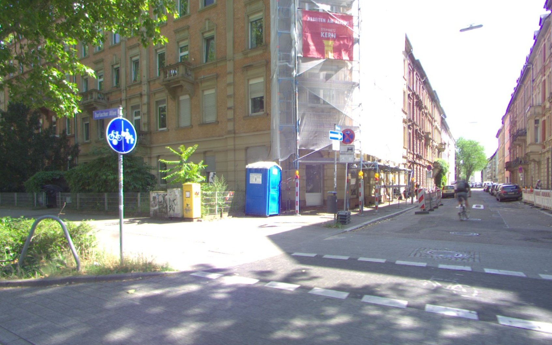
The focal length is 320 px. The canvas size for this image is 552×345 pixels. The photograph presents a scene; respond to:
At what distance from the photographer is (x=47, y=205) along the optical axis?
21183 mm

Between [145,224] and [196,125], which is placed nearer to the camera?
[145,224]

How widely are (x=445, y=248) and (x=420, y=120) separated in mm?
38146

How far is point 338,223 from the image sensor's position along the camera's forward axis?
35.9 ft

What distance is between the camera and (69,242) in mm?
5409

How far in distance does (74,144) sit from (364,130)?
83.8 ft

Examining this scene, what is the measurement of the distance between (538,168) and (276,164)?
33.9m

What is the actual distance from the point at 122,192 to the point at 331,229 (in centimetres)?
1190

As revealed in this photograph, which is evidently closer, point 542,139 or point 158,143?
point 158,143

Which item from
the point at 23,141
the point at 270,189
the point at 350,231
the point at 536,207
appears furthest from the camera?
the point at 23,141

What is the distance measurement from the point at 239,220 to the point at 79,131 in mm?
23231

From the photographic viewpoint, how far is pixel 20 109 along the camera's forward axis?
23.6m

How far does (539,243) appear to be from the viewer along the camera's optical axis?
818 cm

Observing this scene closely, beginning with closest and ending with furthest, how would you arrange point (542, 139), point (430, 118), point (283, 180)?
1. point (283, 180)
2. point (542, 139)
3. point (430, 118)

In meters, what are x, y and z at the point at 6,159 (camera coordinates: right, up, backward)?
(-17.80, 0.84, -21.31)

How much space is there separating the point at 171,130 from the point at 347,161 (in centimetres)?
1397

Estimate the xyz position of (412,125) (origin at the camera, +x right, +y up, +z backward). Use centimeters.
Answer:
(1537, 502, -3626)

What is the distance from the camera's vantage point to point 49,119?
31.0 m

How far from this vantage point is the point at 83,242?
18.9 ft

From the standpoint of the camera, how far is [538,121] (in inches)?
1264

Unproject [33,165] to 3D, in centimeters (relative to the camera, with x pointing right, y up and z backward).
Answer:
(-1777, 49, -2361)

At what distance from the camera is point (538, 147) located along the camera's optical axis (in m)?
31.8

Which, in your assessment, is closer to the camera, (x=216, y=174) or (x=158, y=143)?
(x=216, y=174)
